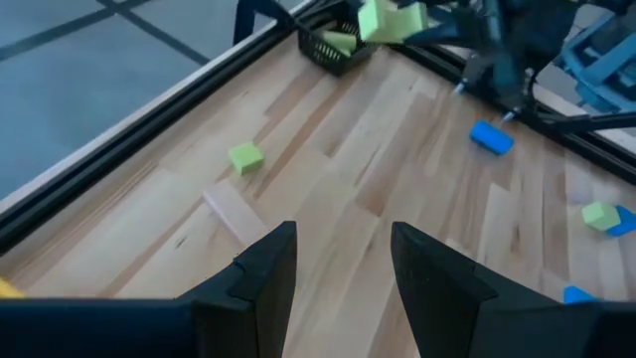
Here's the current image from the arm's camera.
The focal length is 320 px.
<question>What's the along-axis gap between the gripper tips and the small green cube seen at (x=245, y=155), in millimeters?</question>
<answer>275 mm</answer>
<question>Left or right of the claw is the small green cube seen at (x=245, y=155)?</question>
<answer>Left</answer>
